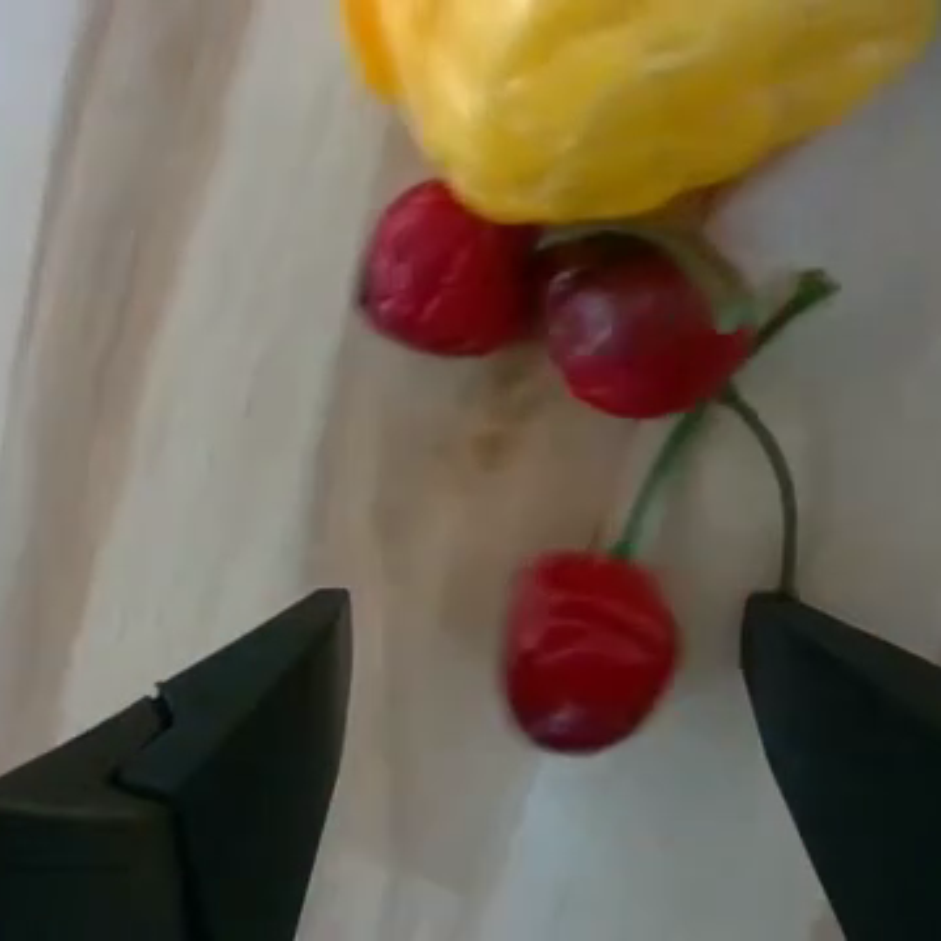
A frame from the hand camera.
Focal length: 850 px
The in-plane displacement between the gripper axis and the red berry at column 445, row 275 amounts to 1 centimetre left and 4 centimetres up.
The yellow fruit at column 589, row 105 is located 6 centimetres from the end effector's fingertips.
